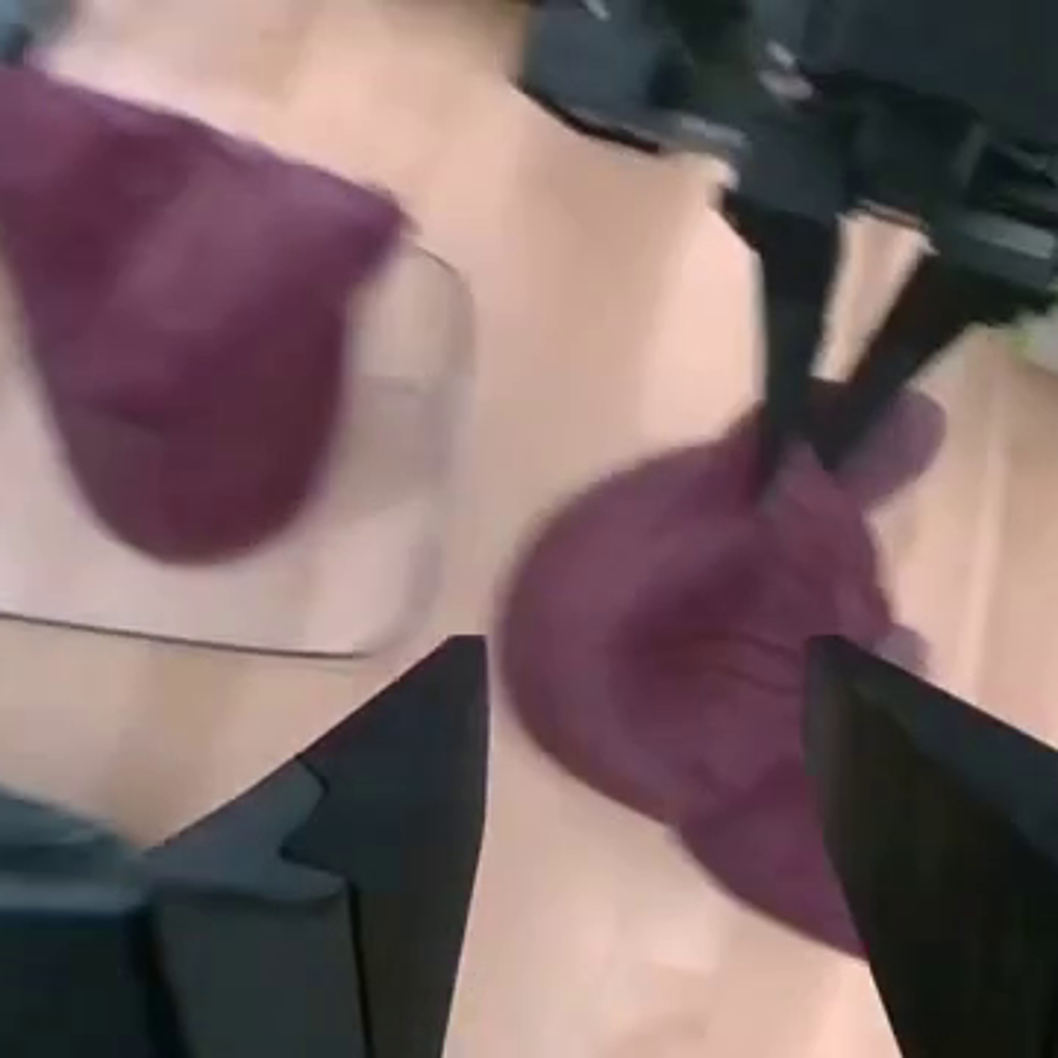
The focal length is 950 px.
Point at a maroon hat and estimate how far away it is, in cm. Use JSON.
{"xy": [192, 248], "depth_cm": 35.1}
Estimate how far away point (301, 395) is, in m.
0.400
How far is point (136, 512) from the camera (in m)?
0.425
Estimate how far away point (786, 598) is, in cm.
23.6
